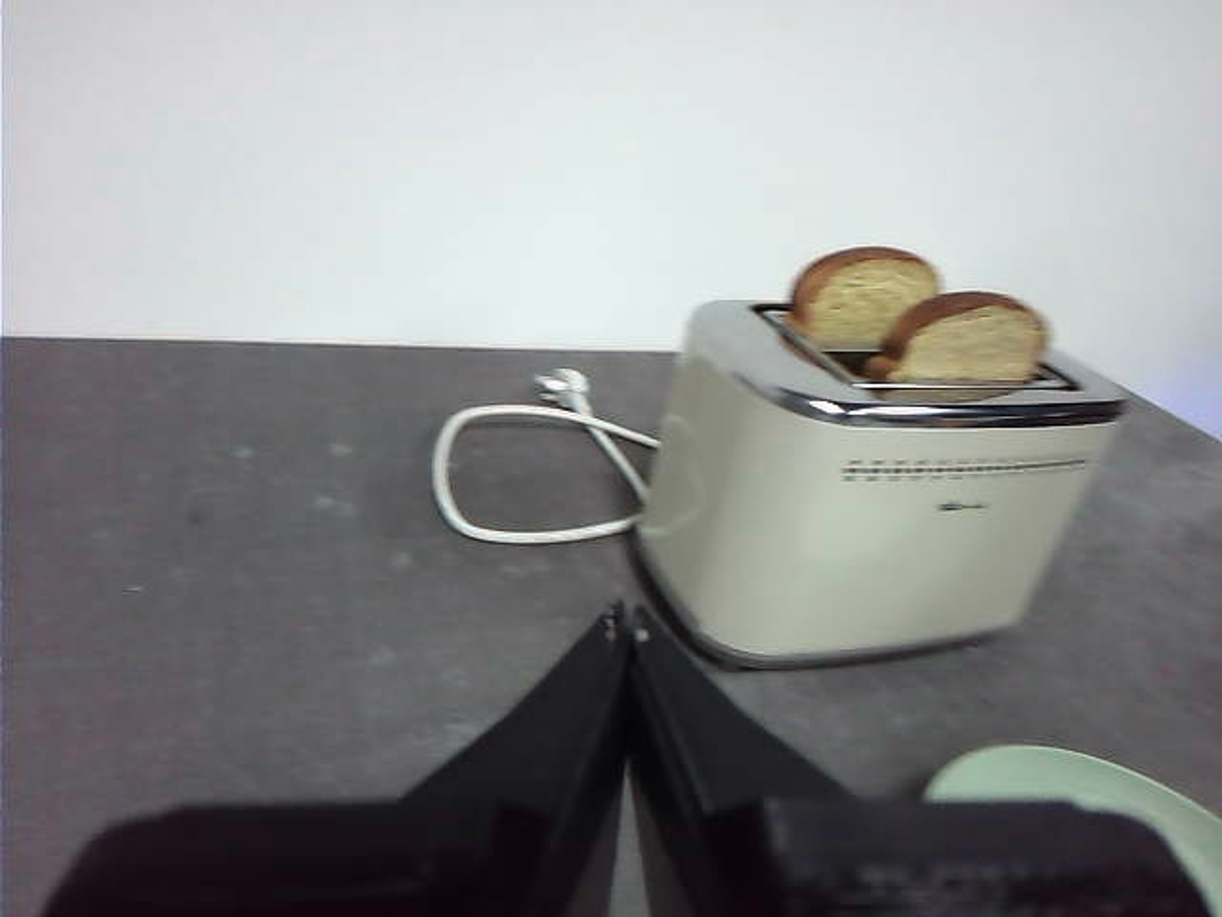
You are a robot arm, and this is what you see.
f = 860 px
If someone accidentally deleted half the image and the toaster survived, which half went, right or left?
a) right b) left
b
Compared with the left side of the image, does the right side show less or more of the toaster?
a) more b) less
a
